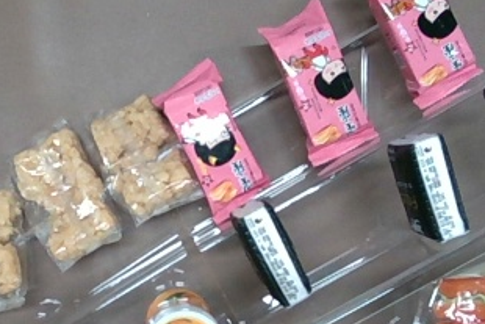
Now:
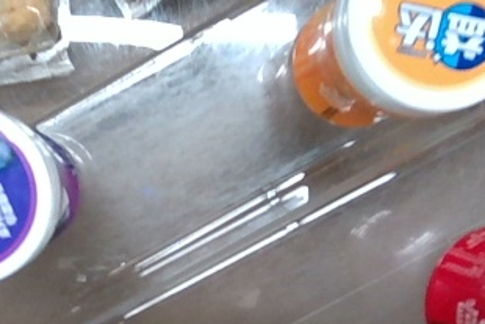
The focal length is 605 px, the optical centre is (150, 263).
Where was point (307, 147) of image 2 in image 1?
out of view
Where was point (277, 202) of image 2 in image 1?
out of view
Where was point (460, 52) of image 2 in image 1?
out of view
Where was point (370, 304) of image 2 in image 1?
out of view
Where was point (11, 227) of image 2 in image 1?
out of view
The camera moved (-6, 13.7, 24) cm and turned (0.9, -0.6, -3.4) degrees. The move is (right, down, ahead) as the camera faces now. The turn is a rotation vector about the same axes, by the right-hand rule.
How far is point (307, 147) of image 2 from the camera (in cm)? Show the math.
Match in image 1: out of view, so can't triangulate
Depth ~ 33.5 cm
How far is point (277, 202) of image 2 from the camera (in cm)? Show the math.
Match in image 1: out of view, so can't triangulate
Depth ~ 33.2 cm
